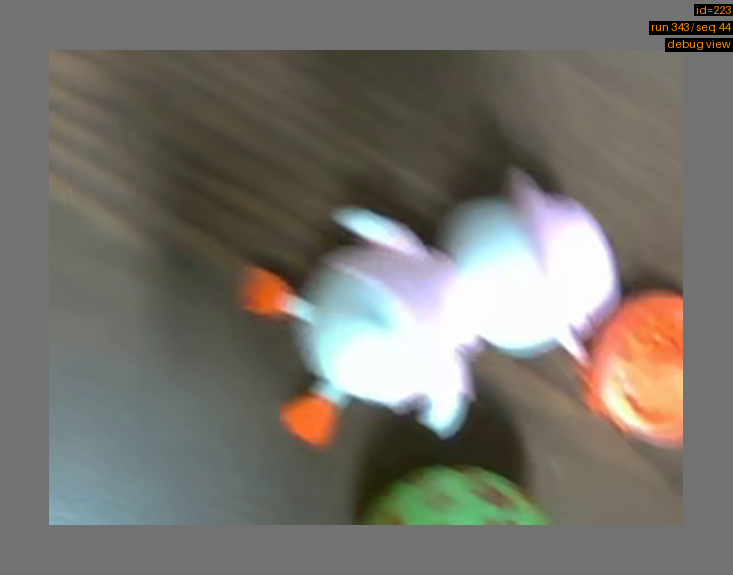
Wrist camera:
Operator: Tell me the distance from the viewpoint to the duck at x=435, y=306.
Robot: The duck at x=435, y=306 has a depth from the camera of 241 mm.
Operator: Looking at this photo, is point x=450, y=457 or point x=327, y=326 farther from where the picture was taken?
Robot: Measured from the camera, the farther of point x=450, y=457 and point x=327, y=326 is point x=450, y=457.
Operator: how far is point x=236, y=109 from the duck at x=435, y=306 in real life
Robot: The real-world distance between the duck at x=435, y=306 and point x=236, y=109 is approximately 106 mm.
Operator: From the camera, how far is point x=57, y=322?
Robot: The z-distance from the camera to point x=57, y=322 is 246 mm.
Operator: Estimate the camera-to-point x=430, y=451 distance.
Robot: Point x=430, y=451 is at a depth of 279 mm.
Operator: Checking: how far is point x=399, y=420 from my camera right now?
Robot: The distance from the camera to point x=399, y=420 is 277 mm.
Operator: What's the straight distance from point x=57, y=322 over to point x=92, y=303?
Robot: The Euclidean distance from point x=57, y=322 to point x=92, y=303 measures 14 mm.
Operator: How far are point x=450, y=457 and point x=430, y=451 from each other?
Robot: As the crow flies, point x=450, y=457 to point x=430, y=451 is 8 mm.
